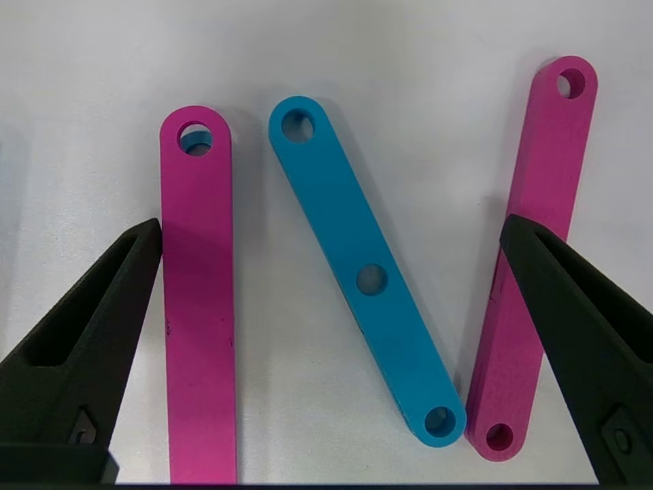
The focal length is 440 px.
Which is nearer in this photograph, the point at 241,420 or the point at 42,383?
the point at 42,383

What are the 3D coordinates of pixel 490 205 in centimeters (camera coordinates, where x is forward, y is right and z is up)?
(14.6, 5.2, 1.3)

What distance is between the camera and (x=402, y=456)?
146mm

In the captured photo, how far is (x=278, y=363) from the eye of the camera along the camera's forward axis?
13.8cm

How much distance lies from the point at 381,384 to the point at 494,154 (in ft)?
0.269

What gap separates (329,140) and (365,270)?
0.041m

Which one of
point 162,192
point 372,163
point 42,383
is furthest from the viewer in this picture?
point 372,163

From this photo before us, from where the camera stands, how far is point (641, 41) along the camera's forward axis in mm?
150

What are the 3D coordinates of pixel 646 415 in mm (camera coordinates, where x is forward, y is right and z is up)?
(75, 52, -28)

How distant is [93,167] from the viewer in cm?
12.7

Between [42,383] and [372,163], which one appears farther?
[372,163]

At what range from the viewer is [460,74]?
14.2 cm

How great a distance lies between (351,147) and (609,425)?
95 millimetres

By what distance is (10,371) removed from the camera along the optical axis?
0.071 metres

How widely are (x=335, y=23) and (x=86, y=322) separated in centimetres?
10.9

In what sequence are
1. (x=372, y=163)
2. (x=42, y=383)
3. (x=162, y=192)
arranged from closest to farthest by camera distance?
(x=42, y=383) → (x=162, y=192) → (x=372, y=163)

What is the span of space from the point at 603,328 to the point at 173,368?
10.4 centimetres

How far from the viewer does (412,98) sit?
0.140 meters

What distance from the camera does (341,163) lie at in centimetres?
13.1

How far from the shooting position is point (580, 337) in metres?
0.093

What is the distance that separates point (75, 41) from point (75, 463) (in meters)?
0.118

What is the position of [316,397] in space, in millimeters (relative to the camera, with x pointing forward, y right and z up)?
(141, -3, -49)
